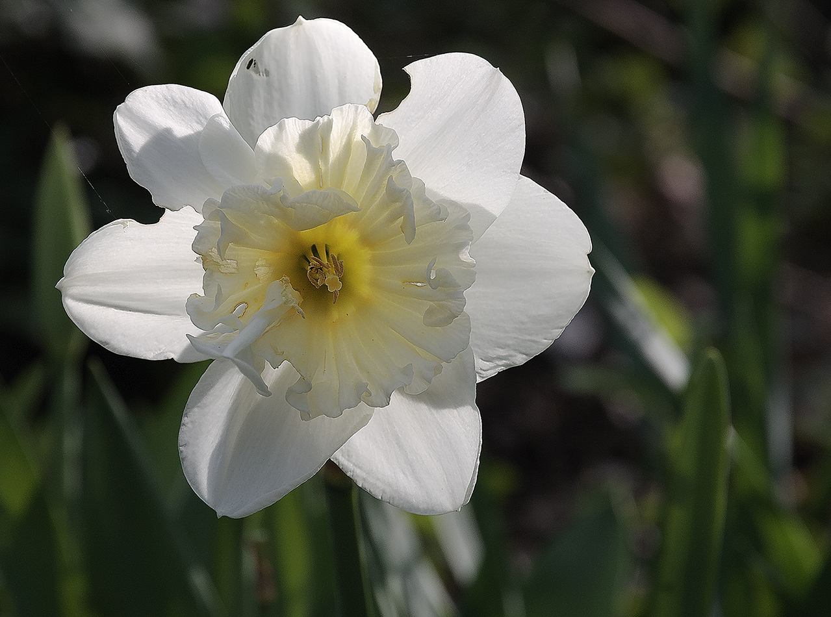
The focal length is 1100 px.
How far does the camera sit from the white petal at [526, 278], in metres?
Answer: 0.187
